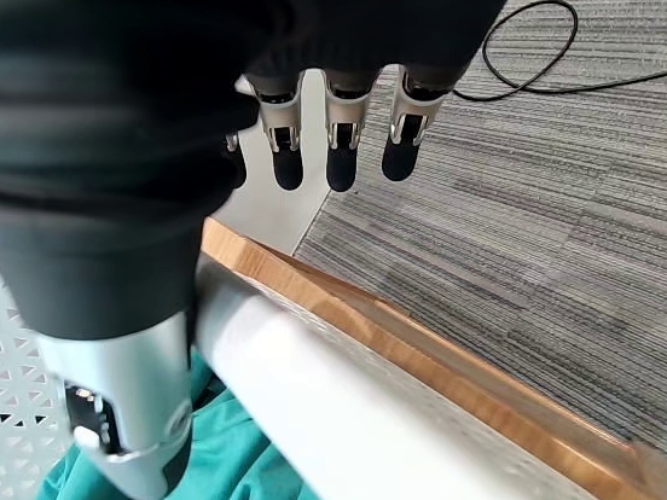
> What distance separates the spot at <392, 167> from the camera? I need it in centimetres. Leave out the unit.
18.9
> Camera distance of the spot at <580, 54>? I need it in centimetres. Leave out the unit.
59.8
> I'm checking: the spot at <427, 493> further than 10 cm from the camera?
nope
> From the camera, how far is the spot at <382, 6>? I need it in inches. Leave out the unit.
2.8
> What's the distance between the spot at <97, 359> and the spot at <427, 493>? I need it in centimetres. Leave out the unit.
6.2
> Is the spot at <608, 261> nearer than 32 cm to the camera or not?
nope
